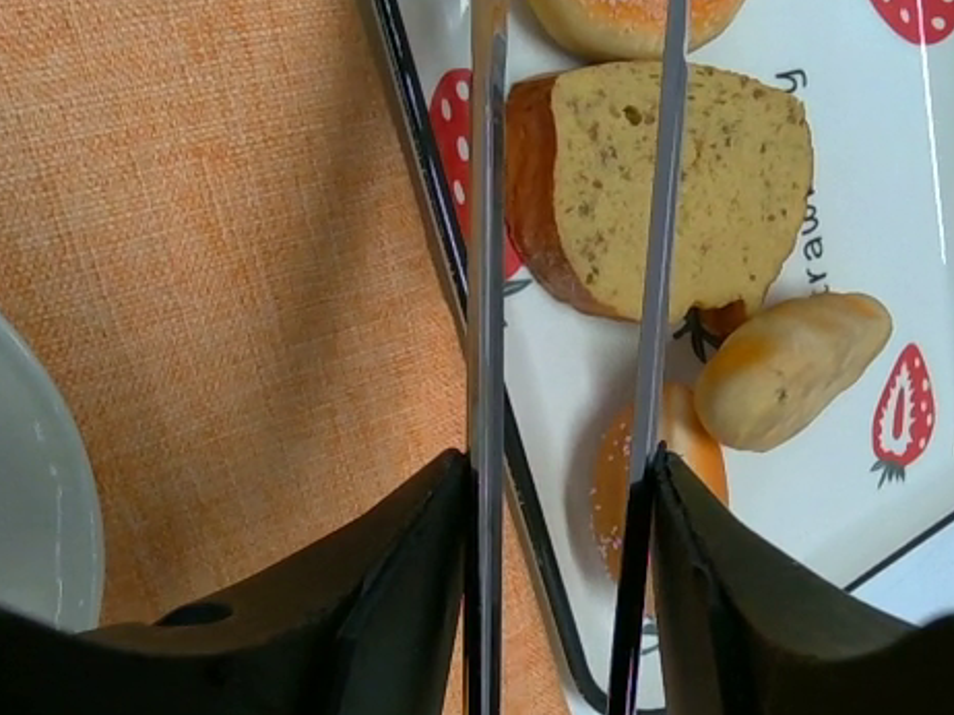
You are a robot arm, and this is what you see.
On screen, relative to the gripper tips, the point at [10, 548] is lower.
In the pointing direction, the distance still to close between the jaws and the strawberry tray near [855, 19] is 0.246 metres.
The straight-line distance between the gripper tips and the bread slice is 0.138 metres.
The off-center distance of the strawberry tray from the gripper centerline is 0.114 metres right.
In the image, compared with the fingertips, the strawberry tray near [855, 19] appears higher.
